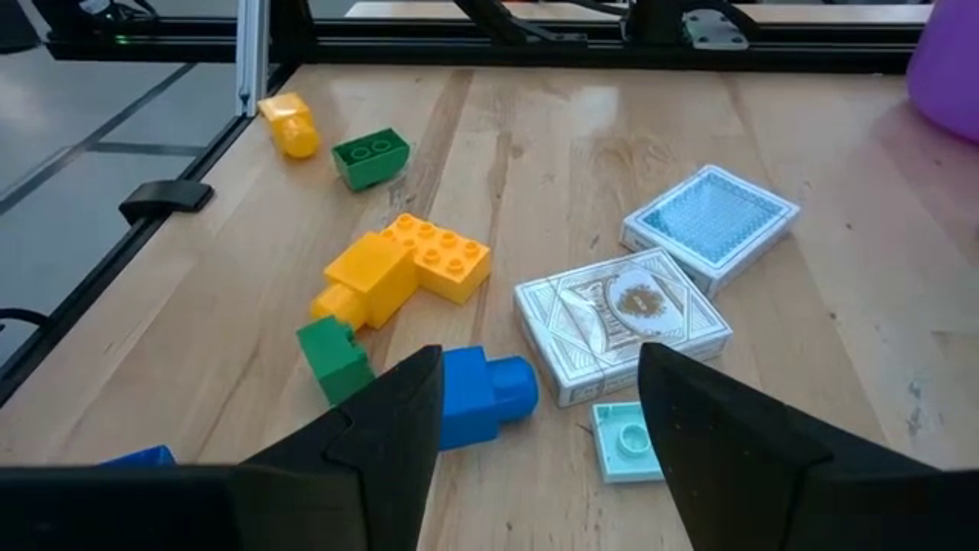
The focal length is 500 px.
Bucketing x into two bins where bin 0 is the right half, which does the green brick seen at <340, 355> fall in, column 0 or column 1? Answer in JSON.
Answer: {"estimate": "column 1"}
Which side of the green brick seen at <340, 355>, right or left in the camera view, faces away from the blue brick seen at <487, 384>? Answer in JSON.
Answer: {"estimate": "left"}
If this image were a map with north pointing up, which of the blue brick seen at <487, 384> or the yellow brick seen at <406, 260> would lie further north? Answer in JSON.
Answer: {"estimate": "the yellow brick"}
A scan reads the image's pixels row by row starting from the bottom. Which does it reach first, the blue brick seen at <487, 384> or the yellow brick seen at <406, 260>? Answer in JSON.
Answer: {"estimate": "the blue brick"}
